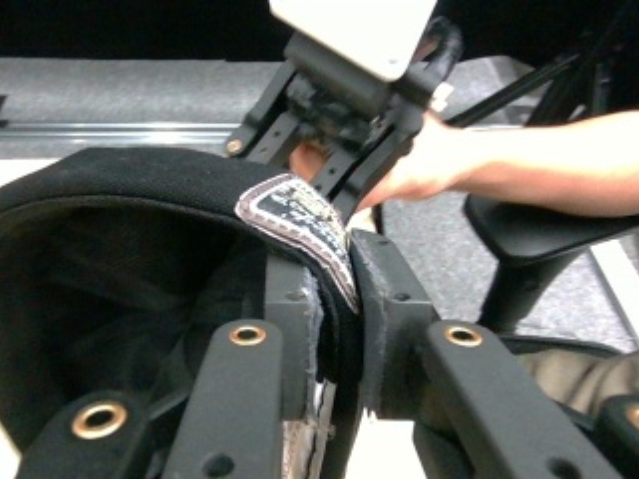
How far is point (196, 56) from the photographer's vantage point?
1.322 m

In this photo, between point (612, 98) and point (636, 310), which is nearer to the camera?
point (636, 310)

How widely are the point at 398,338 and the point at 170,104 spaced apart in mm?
1371

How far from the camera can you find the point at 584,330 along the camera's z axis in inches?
46.38

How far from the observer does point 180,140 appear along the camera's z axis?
3.926 feet

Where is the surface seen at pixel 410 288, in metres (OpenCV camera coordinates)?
(0.018, 0.010, 0.086)

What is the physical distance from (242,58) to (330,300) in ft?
4.644

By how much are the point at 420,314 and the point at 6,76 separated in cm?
163.4

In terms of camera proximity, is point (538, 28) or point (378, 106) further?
point (538, 28)

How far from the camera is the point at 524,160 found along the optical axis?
32.0 centimetres

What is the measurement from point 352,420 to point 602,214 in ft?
1.240

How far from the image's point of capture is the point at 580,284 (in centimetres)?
125.4

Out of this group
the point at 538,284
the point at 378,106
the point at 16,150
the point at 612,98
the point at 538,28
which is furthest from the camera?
the point at 538,28

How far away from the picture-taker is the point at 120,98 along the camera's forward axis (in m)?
1.282

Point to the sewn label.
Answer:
(300, 214)

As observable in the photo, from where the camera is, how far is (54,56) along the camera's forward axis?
126.2cm

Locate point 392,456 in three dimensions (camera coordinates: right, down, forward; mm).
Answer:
(47, 141, 285)

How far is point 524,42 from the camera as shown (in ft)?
5.035
